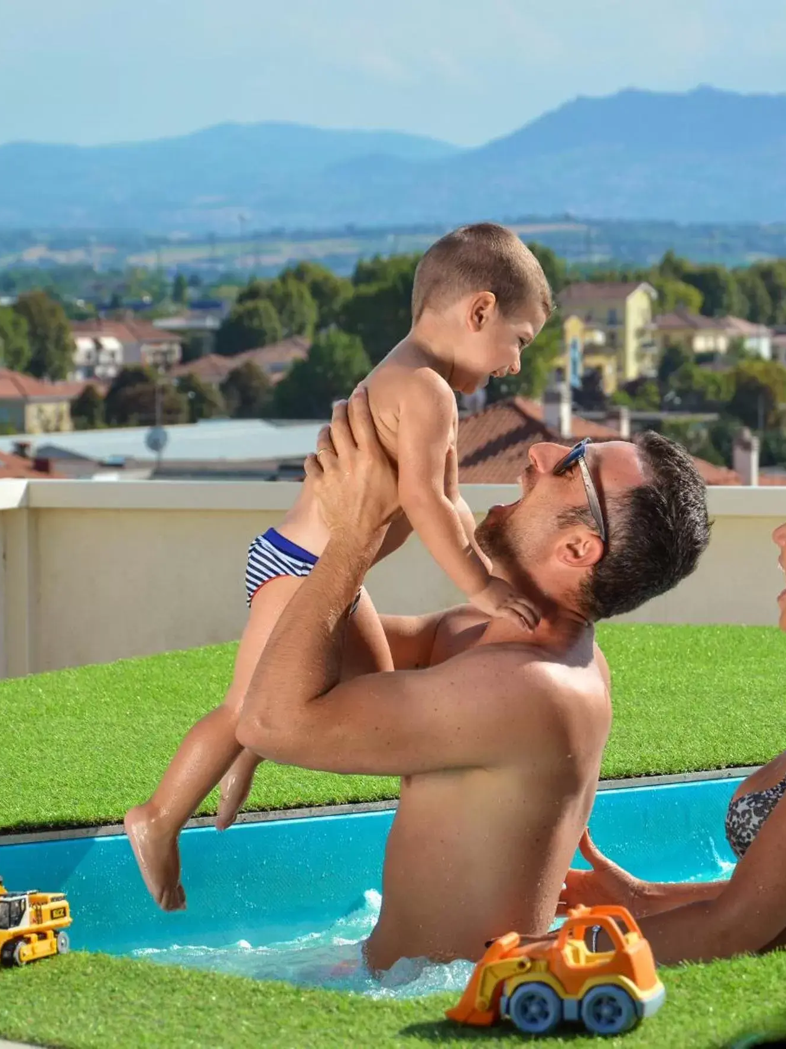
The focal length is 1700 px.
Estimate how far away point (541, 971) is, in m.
2.559
